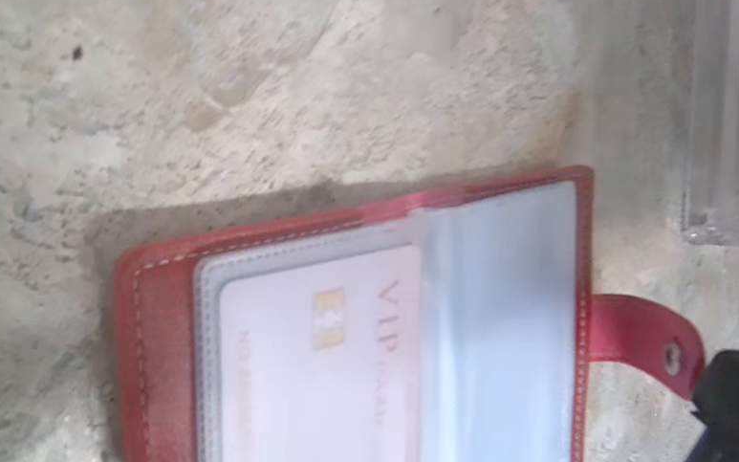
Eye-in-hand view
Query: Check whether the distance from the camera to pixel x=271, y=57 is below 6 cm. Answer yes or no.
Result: no
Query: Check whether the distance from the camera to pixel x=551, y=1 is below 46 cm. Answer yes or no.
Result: yes
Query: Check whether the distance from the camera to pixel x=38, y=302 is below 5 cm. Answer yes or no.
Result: no
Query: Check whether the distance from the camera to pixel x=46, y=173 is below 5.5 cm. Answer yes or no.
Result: no
